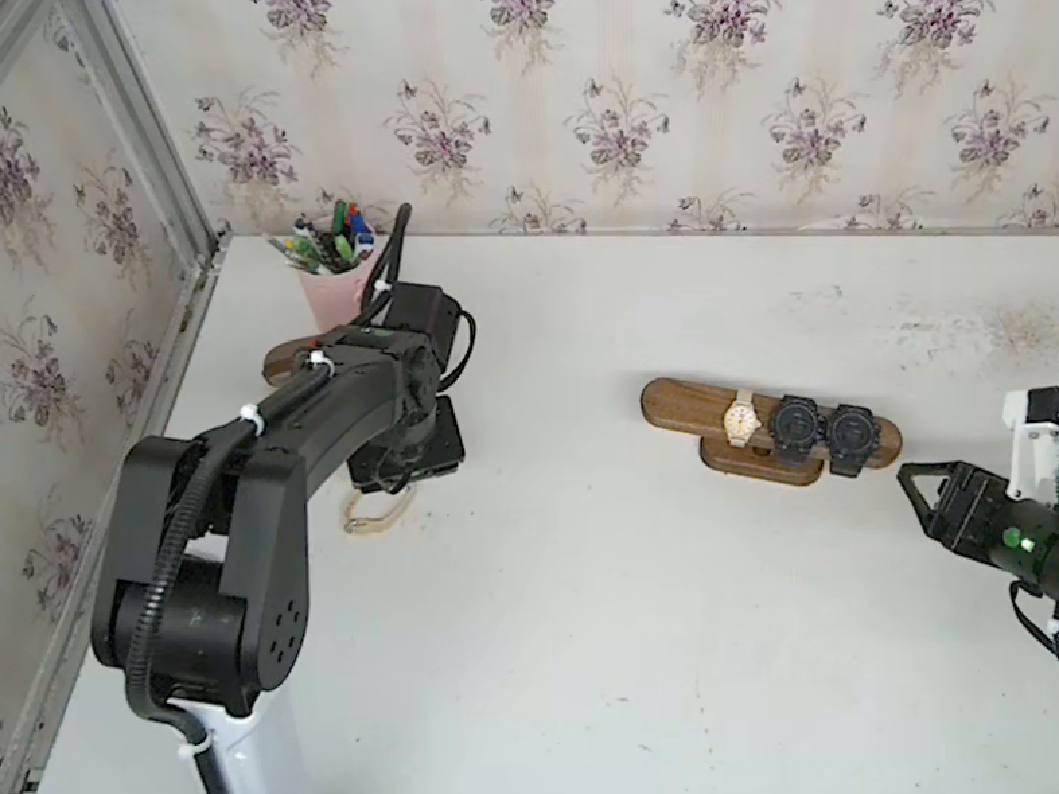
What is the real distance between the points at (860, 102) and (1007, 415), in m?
0.49
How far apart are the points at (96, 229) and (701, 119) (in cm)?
66.6
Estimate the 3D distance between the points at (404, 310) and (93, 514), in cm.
47.9
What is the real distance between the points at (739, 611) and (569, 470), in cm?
22.2
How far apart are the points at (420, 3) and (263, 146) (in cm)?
27.5
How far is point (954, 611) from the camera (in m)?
0.91
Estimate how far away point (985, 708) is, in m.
0.86
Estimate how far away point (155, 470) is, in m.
0.52
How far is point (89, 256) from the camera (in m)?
1.03
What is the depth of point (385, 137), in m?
1.15
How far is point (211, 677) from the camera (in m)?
0.50
